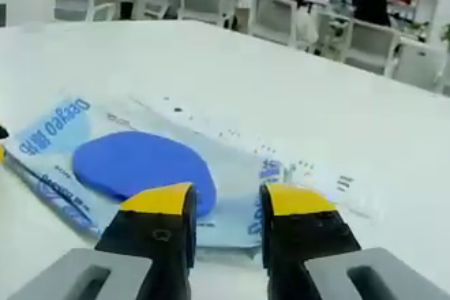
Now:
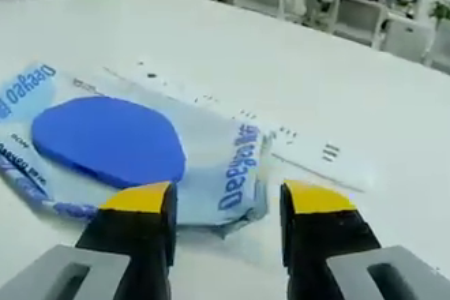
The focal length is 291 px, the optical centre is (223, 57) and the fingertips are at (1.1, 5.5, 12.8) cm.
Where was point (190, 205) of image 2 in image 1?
[222, 229]
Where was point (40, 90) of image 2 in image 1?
[76, 123]
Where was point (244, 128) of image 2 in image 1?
[268, 162]
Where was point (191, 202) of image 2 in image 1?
[223, 227]
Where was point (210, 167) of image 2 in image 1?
[239, 197]
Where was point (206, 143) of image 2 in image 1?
[233, 176]
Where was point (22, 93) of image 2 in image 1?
[60, 126]
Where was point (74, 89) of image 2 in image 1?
[109, 123]
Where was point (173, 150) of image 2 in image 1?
[205, 181]
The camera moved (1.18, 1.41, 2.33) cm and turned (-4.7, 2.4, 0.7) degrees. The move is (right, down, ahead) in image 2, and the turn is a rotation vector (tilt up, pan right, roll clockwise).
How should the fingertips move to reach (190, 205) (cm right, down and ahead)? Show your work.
Match in image 1: (222, 229)
Lens distortion: too large to triangulate
Depth by eye ≈ 13.6 cm
Right of the camera ≈ -1.7 cm
Down from the camera ≈ 7.6 cm
Offset = (right, down, depth) − fingertips = (-1.7, 7.6, 13.6) − (1.1, 5.5, 12.8) = (-2.8, 2.1, 0.8) cm
Would closing now pinch that exact spot? no
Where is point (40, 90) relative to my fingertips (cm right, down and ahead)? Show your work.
Match in image 1: (76, 123)
Lens distortion: too large to triangulate
Depth by eye ≈ 20.3 cm
Right of the camera ≈ -15.0 cm
Down from the camera ≈ 2.7 cm
Offset = (right, down, depth) − fingertips = (-15.0, 2.7, 20.3) − (1.1, 5.5, 12.8) = (-16.1, -2.8, 7.5) cm
Would closing now pinch that exact spot? no
